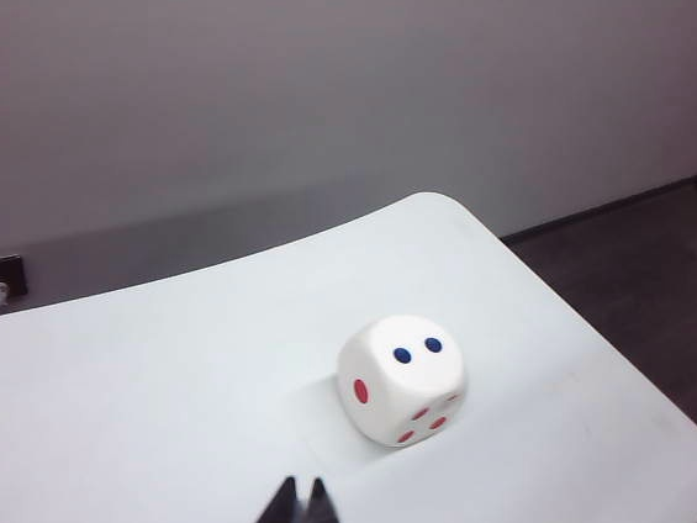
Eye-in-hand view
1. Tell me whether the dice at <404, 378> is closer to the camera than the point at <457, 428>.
Yes
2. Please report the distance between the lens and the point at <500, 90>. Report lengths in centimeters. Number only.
121.0
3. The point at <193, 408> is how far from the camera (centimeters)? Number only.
44.9
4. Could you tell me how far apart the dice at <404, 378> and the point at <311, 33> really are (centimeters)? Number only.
62.0
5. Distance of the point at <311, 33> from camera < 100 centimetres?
Yes
